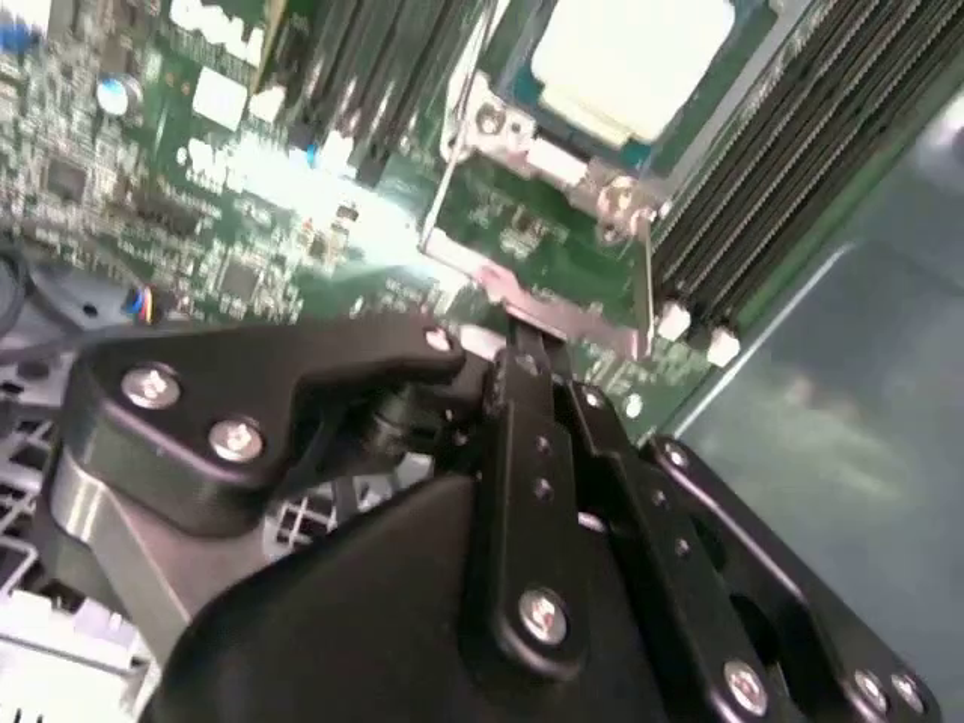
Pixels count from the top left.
Q1. Give me the width of the chip at pixel [65, 176], please.
A1. 0.011 m

